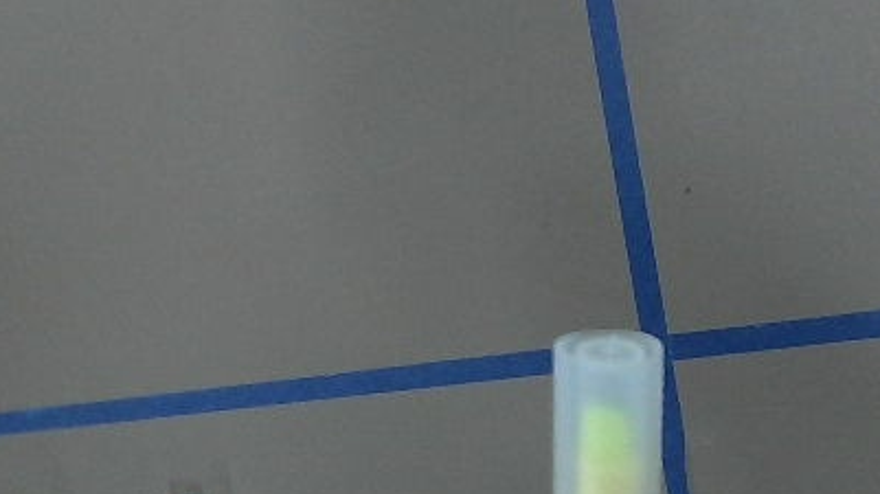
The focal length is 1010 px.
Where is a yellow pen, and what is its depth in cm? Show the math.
Position in the image: (608, 374)
Edges: (554, 489), (659, 489)
Size in pixels = 659 - 554 = 105 px
Actual size ≈ 1.5 cm
Distance = focal length × actual size / size in pixels = 1010 × 1.5 / 105 = 14.4 cm
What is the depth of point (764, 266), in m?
0.367
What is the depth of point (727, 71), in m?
0.365
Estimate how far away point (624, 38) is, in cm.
37.1
